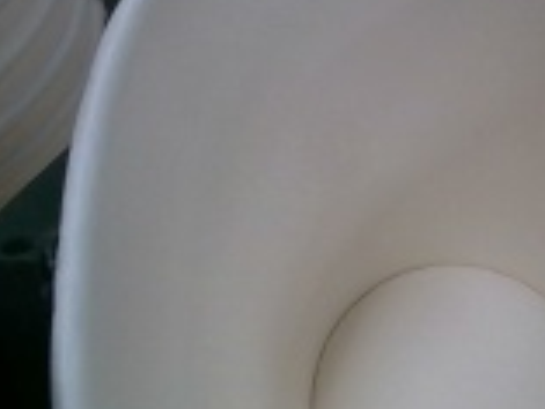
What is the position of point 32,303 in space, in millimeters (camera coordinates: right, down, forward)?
(-21, 8, 71)

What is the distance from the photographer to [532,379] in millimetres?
124

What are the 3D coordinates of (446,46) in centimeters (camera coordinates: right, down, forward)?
(2.2, -2.0, 9.1)

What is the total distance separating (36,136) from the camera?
0.16 m

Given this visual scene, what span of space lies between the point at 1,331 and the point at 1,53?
0.08 metres

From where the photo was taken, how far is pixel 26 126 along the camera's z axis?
6.22 inches

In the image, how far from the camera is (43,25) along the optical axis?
147mm

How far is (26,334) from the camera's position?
0.238 feet

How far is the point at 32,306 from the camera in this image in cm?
7.1

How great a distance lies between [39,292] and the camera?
0.07 m

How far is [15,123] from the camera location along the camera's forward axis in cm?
15.5

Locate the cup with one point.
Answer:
[525,247]
